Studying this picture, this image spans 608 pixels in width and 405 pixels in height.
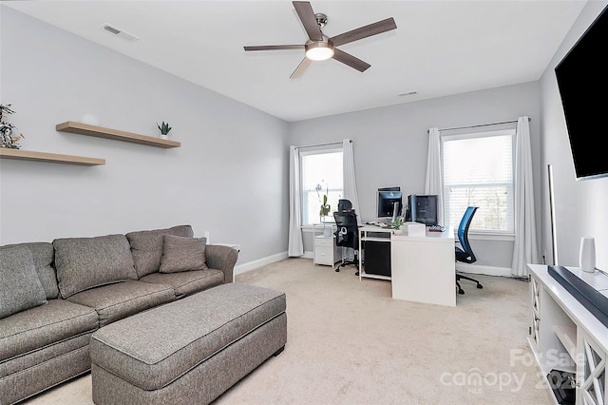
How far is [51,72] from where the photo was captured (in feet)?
8.93

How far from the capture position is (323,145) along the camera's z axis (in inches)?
229

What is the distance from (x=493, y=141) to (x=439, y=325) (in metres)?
3.11

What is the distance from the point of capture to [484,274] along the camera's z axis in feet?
14.9

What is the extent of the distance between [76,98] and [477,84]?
491cm

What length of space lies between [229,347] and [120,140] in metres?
2.56

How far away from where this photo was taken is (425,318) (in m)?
2.95

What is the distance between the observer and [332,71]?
376cm

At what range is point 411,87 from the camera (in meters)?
4.38

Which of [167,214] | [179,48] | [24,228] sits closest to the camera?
[24,228]

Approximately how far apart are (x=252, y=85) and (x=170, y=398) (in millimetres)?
3736

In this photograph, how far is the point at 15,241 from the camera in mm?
2486

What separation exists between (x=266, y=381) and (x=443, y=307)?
2.15m

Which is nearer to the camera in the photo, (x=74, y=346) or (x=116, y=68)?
(x=74, y=346)

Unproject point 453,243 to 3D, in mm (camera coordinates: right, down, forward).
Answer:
(1600, 442, 3207)

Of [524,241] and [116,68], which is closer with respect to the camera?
[116,68]

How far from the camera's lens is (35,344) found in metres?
1.76

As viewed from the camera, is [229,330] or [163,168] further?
[163,168]

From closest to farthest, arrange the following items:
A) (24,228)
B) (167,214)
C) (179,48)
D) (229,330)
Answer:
1. (229,330)
2. (24,228)
3. (179,48)
4. (167,214)

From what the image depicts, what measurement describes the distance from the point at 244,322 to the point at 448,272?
2.34 m

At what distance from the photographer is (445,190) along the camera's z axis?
4.79 metres

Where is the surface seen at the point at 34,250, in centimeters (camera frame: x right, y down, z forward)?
(-207, 37, 230)

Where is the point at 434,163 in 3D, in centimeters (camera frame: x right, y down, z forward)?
(206, -61, 473)
